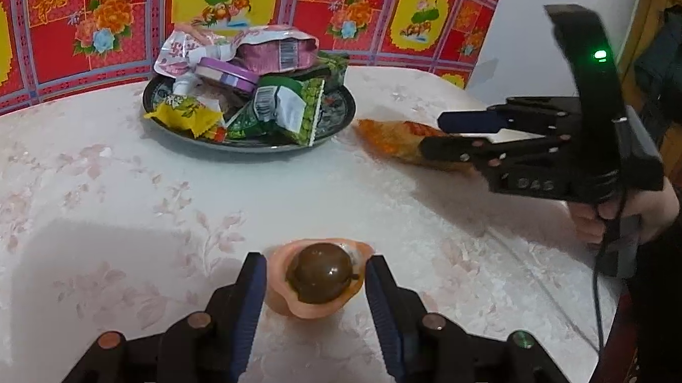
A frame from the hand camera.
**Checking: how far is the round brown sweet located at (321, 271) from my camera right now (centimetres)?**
11.8

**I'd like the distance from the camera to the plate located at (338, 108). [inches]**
9.7

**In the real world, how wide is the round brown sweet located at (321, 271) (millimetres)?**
27

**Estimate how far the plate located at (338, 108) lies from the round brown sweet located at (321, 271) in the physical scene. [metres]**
0.162

